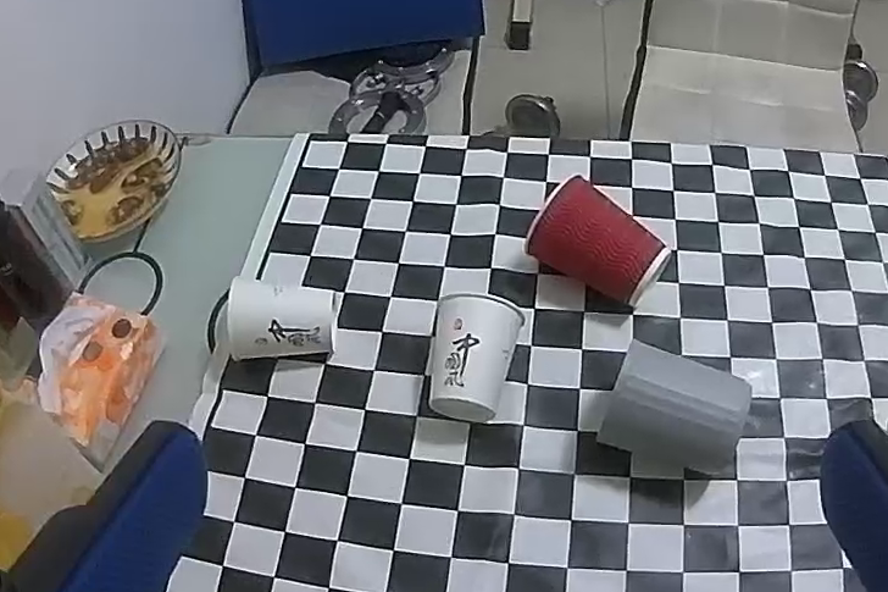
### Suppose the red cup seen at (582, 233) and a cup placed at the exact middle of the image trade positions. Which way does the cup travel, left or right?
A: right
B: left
A

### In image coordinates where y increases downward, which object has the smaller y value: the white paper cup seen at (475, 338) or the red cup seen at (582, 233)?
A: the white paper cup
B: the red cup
B

